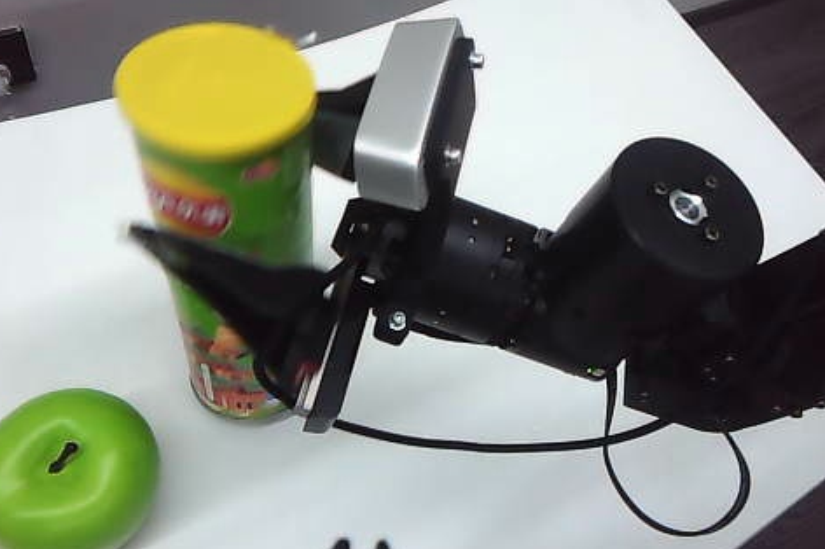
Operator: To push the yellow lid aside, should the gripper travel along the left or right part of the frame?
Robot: left
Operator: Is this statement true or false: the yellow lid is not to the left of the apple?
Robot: true
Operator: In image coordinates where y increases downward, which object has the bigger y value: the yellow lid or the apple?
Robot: the apple
